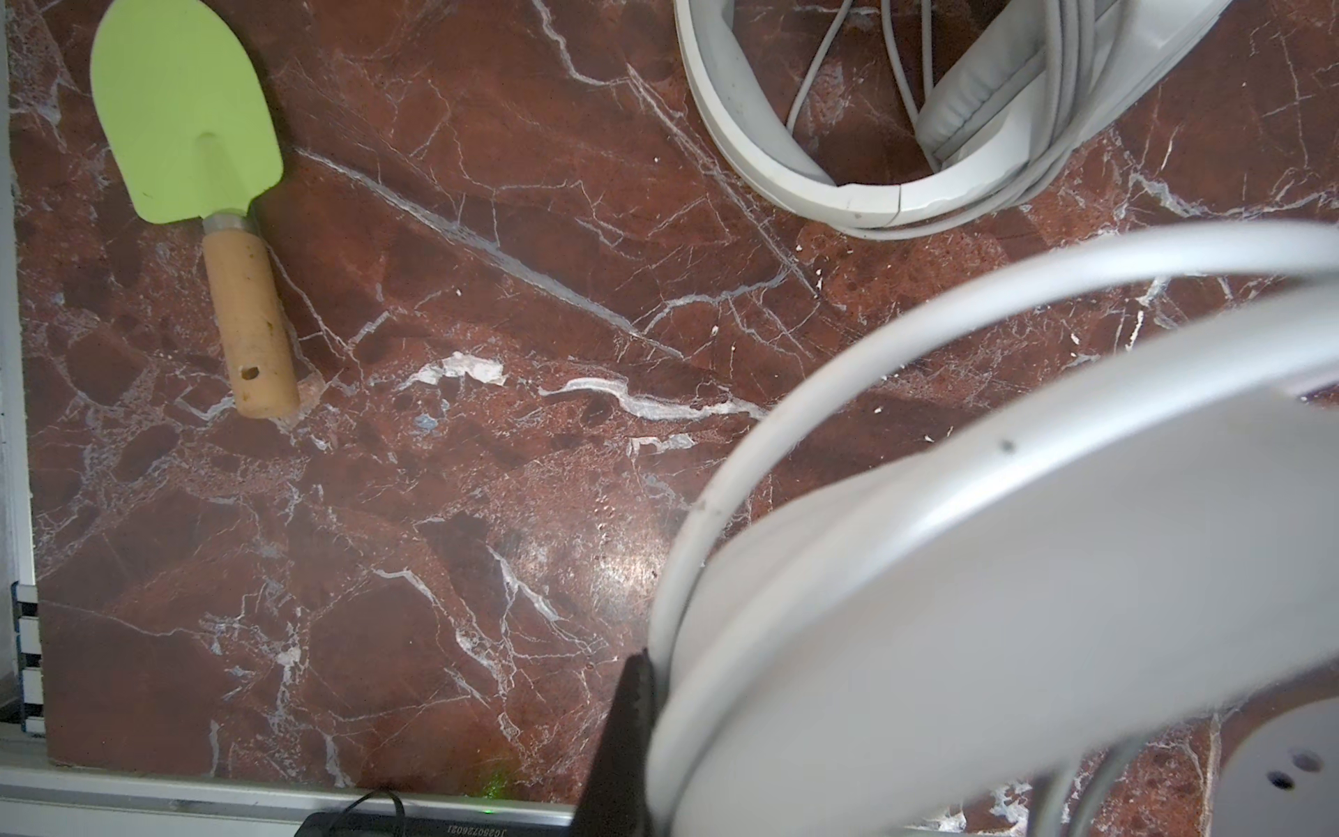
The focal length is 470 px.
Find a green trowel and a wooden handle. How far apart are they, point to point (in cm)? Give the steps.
Green trowel: pixel (178, 97), depth ≈ 21.6 cm
Wooden handle: pixel (248, 315), depth ≈ 21.0 cm
Offset across the image ≈ 10.2 cm
Depth offset = 21.6 − 21.0 = 0.6 cm
Distance = √(offset across the image² + depth offset²) = √(10.2² + 0.6²) = 10.2 cm
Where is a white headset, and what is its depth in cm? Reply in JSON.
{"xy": [1062, 62], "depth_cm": 15.4}
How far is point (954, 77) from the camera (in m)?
0.179
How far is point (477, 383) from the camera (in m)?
0.246
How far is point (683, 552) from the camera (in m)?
0.080
